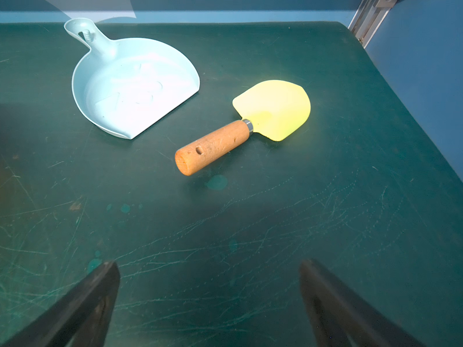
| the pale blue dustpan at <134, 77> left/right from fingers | 95 millimetres left. |
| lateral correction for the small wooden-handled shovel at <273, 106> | Right. |
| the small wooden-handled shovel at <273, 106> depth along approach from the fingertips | 189 millimetres. |
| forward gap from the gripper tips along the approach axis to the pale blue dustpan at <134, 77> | 223 millimetres. |
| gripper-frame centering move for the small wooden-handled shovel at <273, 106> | 86 millimetres right / 44 millimetres up. |
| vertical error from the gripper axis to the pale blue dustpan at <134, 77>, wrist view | 73 millimetres up. |
